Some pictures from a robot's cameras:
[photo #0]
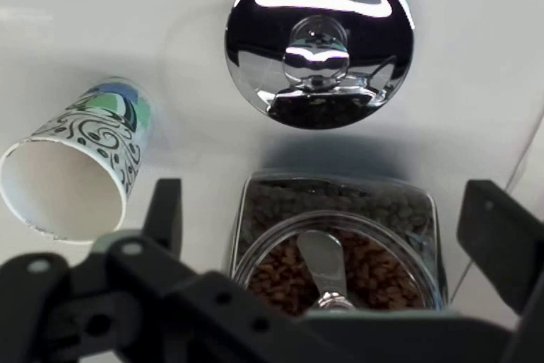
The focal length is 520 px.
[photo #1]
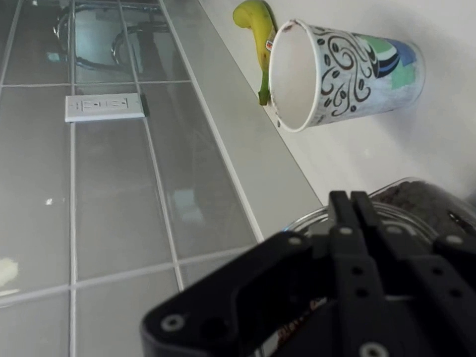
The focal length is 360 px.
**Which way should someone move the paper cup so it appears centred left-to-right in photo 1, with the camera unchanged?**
left

